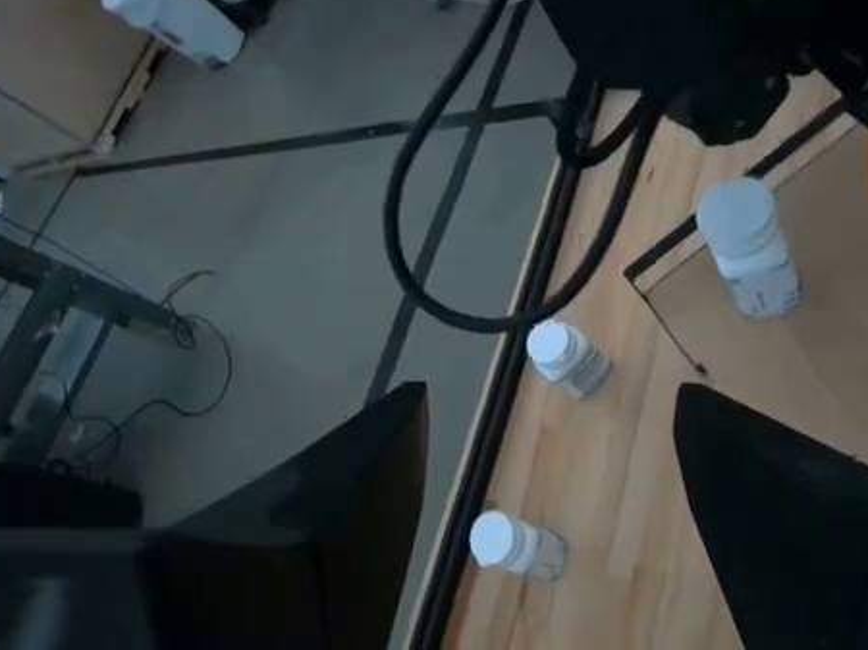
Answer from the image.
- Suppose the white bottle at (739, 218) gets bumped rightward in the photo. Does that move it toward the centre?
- No
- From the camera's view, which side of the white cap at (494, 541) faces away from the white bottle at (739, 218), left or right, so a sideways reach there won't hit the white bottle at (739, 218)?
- Left
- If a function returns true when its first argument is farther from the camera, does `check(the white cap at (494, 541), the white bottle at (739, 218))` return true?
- Yes
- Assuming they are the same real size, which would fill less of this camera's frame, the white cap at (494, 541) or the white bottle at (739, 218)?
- The white cap
